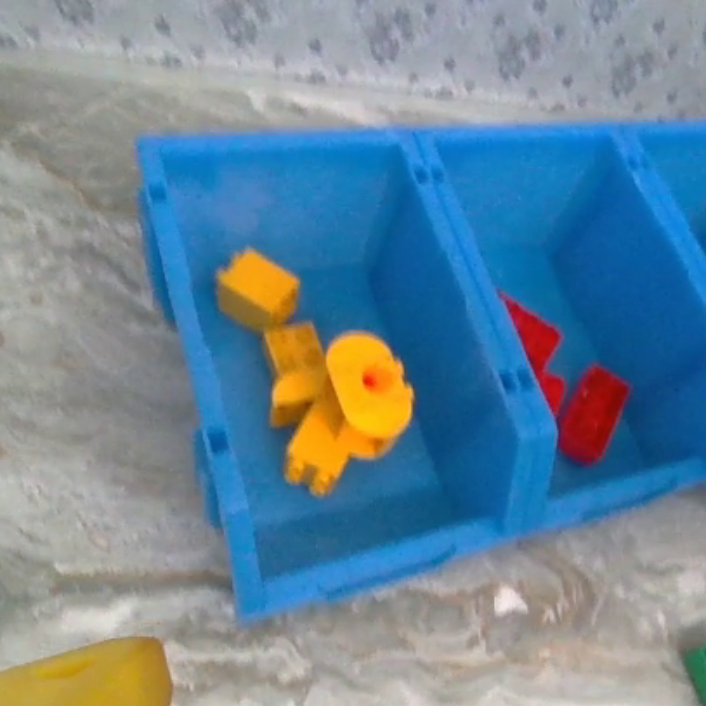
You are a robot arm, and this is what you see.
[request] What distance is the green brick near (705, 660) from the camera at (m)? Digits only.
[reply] 0.406
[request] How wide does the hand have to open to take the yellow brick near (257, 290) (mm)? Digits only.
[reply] 50
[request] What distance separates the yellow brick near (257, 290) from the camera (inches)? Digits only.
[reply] 16.3
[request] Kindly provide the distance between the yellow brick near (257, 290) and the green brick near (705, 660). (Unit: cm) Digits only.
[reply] 35.0
